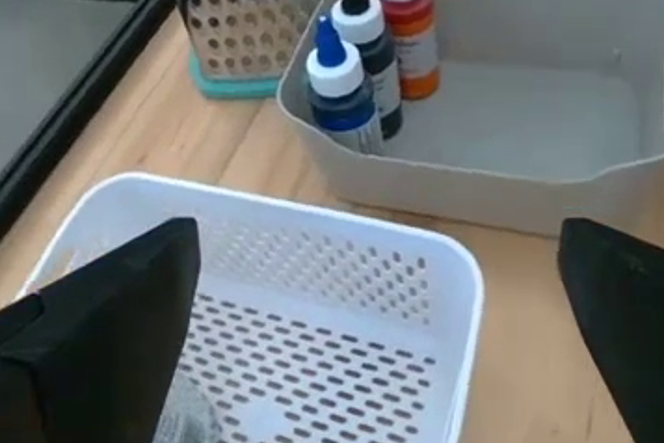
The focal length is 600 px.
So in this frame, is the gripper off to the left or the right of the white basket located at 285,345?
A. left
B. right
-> B.
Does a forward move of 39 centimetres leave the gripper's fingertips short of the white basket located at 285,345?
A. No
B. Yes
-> A.
